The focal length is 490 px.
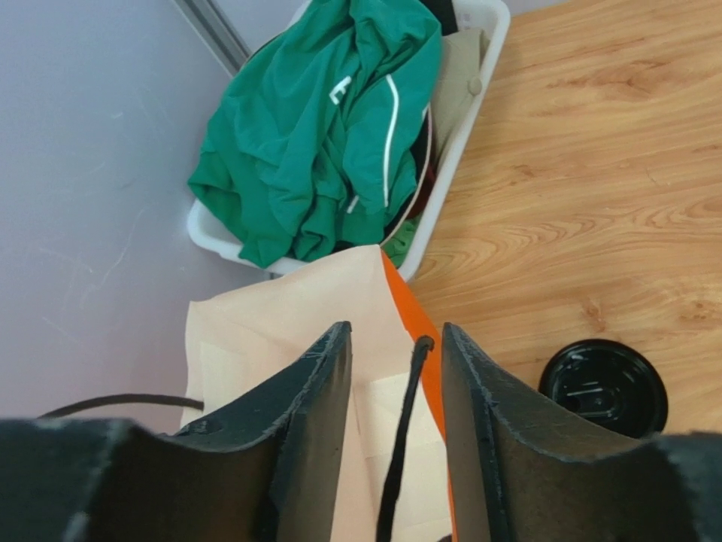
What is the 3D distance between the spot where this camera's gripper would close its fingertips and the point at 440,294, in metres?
0.373

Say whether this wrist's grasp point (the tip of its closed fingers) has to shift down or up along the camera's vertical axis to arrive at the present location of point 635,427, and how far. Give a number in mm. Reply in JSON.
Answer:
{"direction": "down", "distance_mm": 95}

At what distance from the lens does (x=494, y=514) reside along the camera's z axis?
59mm

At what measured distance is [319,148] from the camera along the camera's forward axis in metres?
0.425

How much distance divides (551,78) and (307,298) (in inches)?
17.89

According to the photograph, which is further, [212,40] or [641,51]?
[212,40]

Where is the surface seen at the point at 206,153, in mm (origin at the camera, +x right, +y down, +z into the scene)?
(-156, -119, 511)

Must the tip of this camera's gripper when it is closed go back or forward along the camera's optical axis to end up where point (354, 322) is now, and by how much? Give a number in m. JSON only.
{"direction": "forward", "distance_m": 0.190}

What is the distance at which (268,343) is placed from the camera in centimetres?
33.7

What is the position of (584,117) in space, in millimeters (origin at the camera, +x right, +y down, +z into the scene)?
(254, -175, 536)

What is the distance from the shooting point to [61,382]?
360 millimetres

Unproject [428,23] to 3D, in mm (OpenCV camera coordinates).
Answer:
(59, -216, 423)

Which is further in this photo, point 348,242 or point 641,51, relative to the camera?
point 641,51

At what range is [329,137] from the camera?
1.435 feet

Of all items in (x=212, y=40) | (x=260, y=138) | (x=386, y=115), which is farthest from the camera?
(x=212, y=40)

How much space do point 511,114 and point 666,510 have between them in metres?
0.599

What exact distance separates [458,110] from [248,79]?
0.196m

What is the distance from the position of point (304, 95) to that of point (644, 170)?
1.159 feet

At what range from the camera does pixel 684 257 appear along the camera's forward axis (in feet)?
1.454

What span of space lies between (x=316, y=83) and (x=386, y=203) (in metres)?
0.116

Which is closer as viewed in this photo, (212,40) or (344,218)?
(344,218)

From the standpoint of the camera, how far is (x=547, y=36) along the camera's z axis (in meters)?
0.595

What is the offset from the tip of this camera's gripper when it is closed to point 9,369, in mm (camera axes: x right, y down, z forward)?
(-236, 43, 180)

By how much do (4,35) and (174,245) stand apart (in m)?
0.207

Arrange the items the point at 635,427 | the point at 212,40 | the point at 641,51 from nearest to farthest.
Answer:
the point at 635,427 < the point at 641,51 < the point at 212,40

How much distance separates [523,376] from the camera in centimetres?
45.4

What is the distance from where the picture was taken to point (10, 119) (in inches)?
14.17
